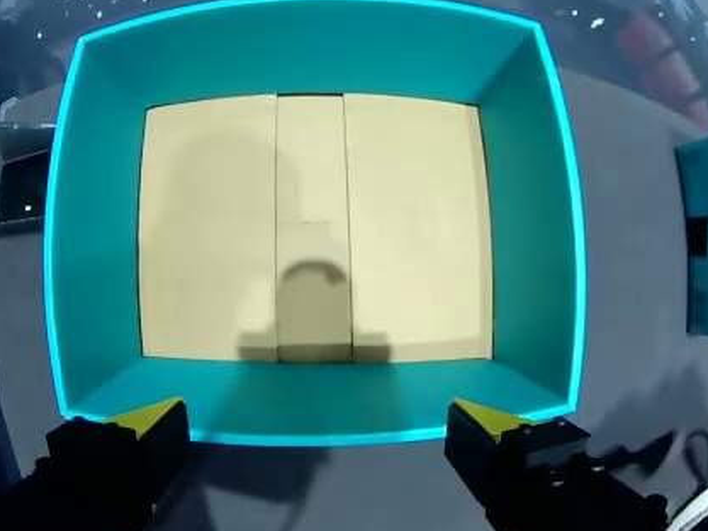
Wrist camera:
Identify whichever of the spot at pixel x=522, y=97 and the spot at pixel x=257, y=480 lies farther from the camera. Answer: spot at pixel x=257, y=480
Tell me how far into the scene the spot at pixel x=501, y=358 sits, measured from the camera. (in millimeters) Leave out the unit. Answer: 322
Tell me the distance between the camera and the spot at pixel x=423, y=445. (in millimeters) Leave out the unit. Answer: 341
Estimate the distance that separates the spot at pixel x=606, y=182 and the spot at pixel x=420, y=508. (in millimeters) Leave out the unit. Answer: 456
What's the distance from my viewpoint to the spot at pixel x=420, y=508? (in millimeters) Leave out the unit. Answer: 340
